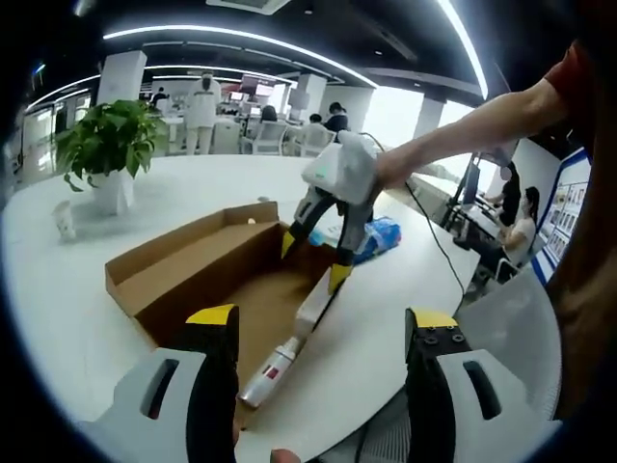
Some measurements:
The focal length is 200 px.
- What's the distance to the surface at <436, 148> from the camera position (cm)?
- about 23.7 centimeters
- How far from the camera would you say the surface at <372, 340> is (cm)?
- about 28.6 centimeters
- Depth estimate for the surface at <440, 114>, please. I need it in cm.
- about 398.5 centimeters
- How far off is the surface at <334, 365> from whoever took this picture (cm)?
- about 23.8 centimeters
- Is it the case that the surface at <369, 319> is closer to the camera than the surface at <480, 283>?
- yes
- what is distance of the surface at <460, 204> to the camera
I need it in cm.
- about 93.3 centimeters
